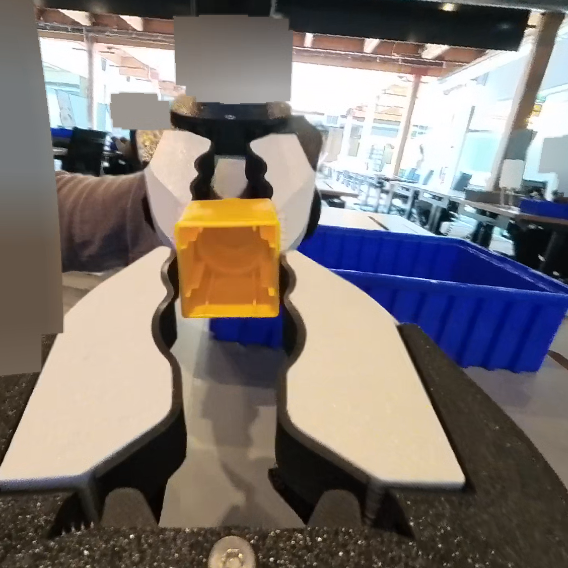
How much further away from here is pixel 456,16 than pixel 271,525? 462.9 centimeters.
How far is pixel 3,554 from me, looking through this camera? 4.8 centimeters.
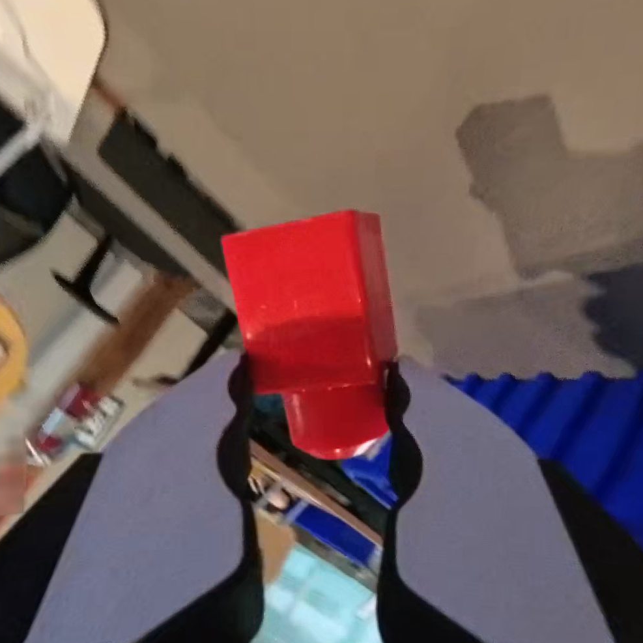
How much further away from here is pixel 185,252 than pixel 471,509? 45.3 centimeters.
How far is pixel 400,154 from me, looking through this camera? 25.7 centimeters.
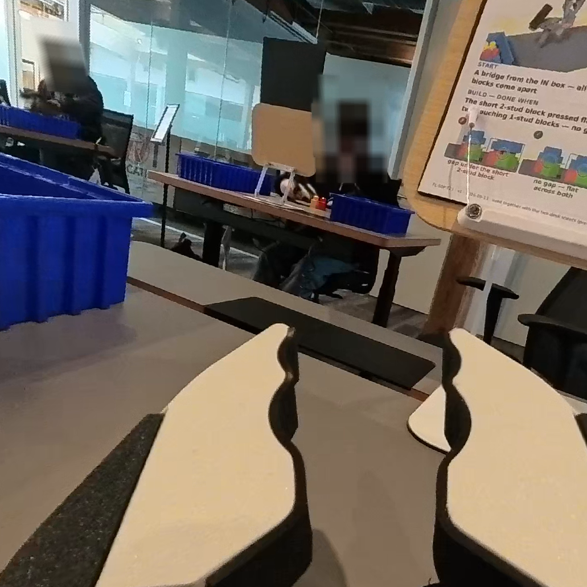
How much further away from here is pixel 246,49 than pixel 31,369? 439.0 centimeters.
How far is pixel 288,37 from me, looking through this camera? 456.9 centimeters.
